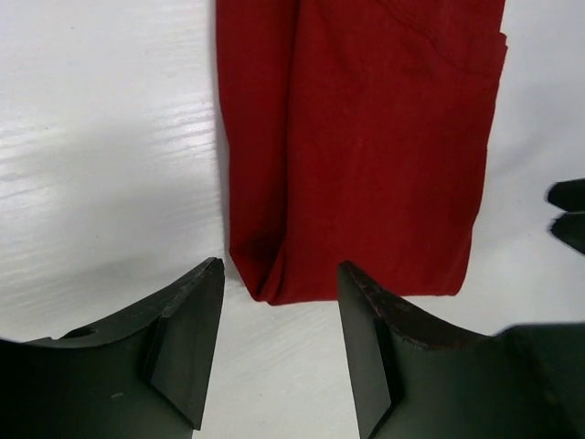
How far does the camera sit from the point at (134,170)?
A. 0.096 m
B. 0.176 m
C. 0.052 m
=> B
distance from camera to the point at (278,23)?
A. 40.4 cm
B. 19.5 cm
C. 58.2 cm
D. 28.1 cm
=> B
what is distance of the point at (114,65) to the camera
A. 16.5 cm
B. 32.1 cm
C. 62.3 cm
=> A
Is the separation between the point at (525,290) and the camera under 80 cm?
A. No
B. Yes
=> B
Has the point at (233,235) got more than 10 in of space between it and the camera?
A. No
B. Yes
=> A
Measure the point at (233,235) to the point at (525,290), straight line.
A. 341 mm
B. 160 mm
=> A
